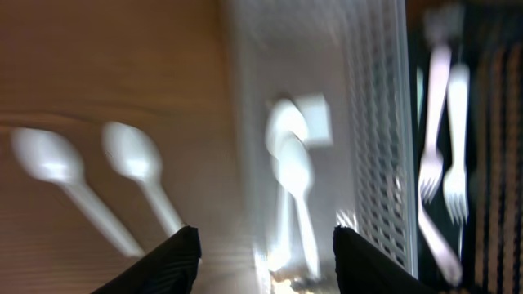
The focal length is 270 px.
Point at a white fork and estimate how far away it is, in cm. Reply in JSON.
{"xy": [431, 167], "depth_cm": 28.9}
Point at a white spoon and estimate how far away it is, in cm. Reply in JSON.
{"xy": [47, 156], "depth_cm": 26.8}
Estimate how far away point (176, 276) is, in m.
0.076
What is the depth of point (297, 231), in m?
0.296
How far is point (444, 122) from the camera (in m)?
0.284
